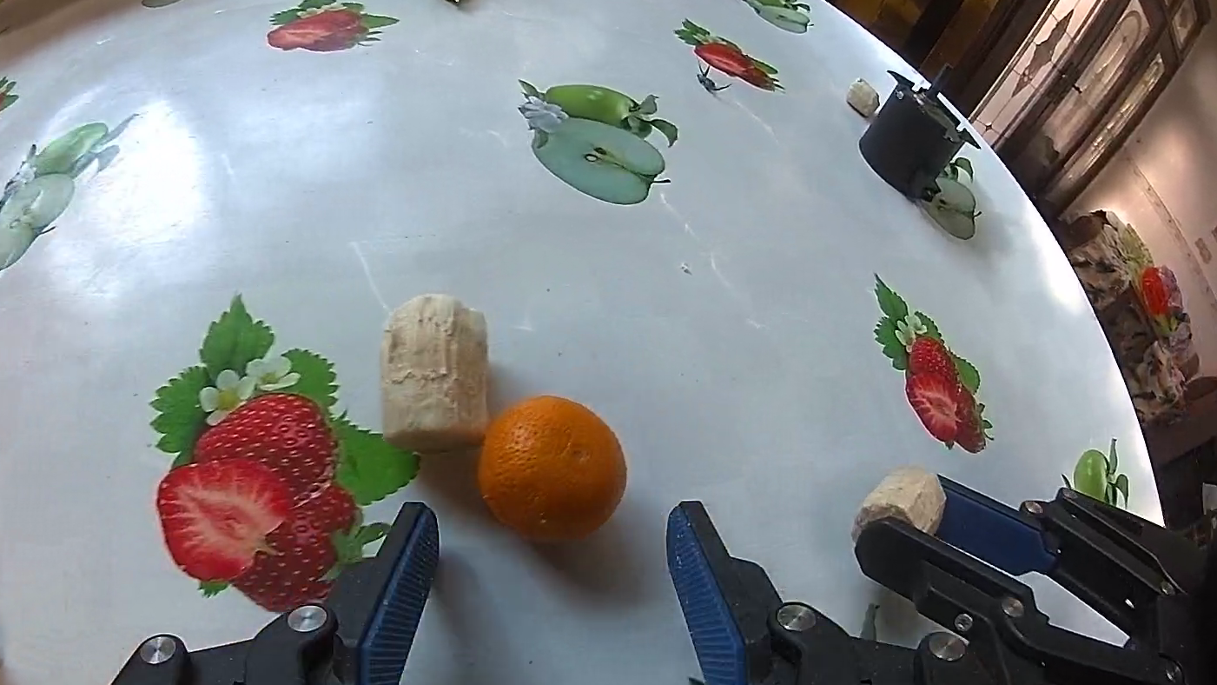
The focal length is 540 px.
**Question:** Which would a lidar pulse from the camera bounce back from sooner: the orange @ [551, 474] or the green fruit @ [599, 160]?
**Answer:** the orange

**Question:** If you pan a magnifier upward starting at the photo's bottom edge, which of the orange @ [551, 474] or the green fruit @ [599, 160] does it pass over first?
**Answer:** the orange

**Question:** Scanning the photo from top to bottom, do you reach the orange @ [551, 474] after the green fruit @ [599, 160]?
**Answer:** yes

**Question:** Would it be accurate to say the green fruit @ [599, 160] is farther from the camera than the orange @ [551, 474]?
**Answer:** yes

